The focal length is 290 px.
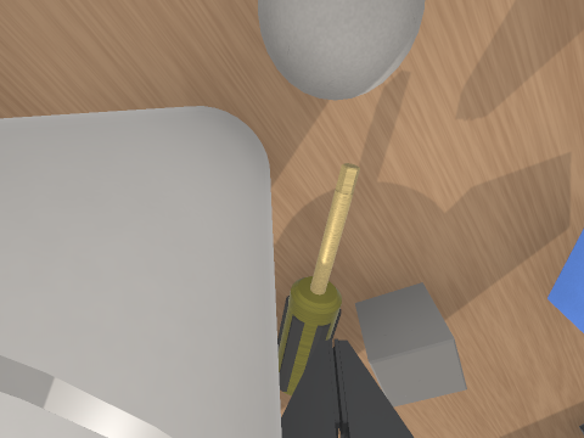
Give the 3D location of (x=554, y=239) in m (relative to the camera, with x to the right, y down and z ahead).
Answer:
(0.123, 0.010, 0.134)

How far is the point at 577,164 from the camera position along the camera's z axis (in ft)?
0.386

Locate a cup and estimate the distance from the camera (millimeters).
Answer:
(93, 278), 20 millimeters

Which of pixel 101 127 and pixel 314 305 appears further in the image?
pixel 314 305

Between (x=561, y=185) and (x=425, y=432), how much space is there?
7.65 inches

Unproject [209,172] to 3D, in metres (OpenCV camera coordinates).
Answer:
(-0.014, -0.008, 0.049)

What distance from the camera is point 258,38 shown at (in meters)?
0.100

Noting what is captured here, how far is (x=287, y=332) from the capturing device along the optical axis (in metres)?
0.138

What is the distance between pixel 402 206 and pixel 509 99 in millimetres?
55

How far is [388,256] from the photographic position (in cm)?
14.1

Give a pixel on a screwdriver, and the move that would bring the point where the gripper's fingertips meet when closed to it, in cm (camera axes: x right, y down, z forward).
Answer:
(315,299), offset (-0.5, -1.3, 1.8)

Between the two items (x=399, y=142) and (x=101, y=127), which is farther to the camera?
(x=399, y=142)

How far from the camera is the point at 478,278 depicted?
0.478 ft

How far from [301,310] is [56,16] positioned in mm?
137

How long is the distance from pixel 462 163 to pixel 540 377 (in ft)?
0.538

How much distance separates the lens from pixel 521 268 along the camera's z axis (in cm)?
14.2

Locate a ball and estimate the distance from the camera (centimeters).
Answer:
(338,41), 6.4 centimeters

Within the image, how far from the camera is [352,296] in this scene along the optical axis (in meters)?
0.153

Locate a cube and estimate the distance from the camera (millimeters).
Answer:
(410, 346), 121 millimeters

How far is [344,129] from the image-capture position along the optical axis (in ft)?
0.372
